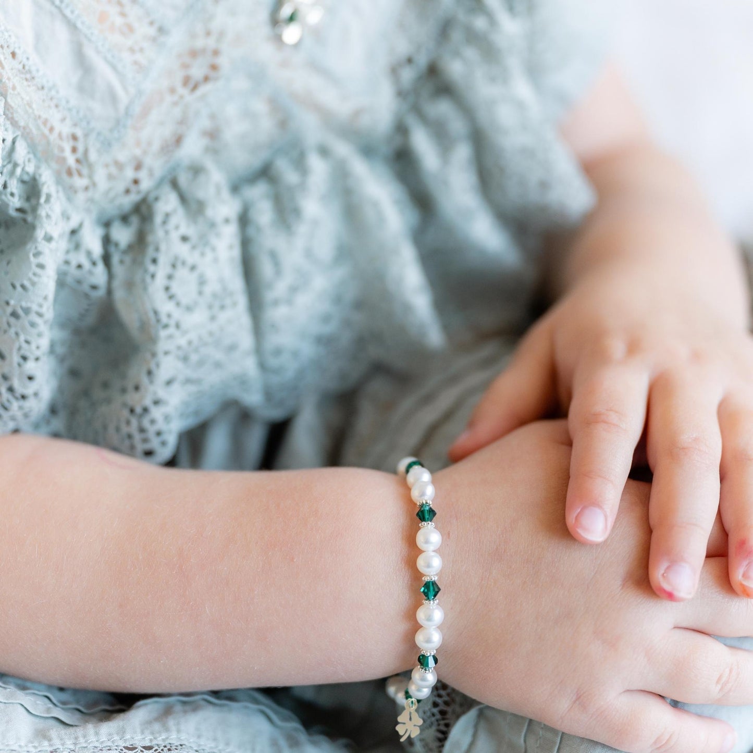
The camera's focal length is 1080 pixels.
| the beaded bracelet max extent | 5.0 cm. |
